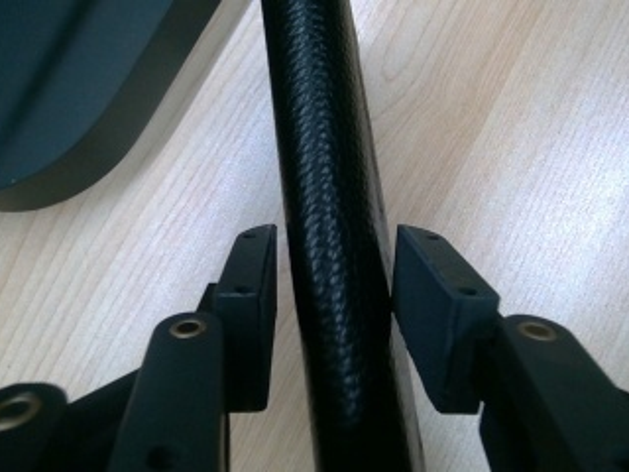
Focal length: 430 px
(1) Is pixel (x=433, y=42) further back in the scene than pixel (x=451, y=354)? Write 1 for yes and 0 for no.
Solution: 1
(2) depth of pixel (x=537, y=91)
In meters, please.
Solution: 0.186
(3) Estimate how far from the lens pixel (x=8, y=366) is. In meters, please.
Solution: 0.191
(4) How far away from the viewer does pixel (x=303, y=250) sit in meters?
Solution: 0.096
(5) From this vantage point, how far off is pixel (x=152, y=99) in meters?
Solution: 0.198
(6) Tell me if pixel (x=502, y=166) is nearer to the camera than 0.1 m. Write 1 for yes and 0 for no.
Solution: 0
